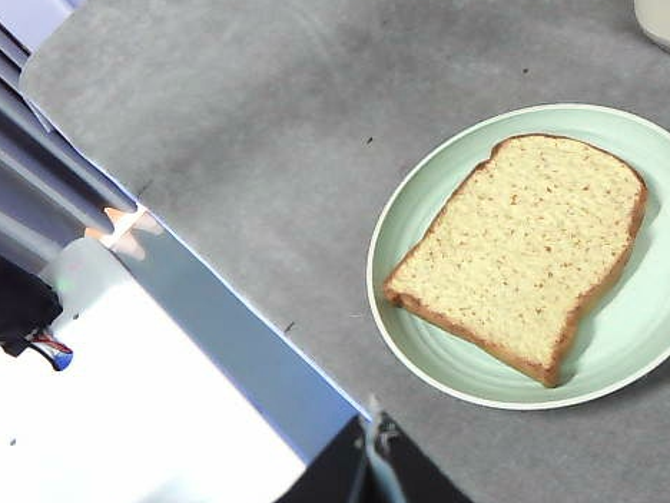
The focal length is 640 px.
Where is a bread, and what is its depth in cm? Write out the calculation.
Location: (530, 240)
Opposite edges: (450, 198), (607, 288)
Apparent span = sqrt((607 - 450)^2 + (288 - 198)^2) = 181 px
Physical span ≈ 10.9 cm
Distance from the camera = focal length * physical span / apparent span = 640 * 10.9 / 181 = 38.5 cm
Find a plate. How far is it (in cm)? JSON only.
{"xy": [662, 297], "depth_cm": 34.9}
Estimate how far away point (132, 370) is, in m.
0.470
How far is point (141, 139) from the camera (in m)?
0.589
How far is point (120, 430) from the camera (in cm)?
45.0
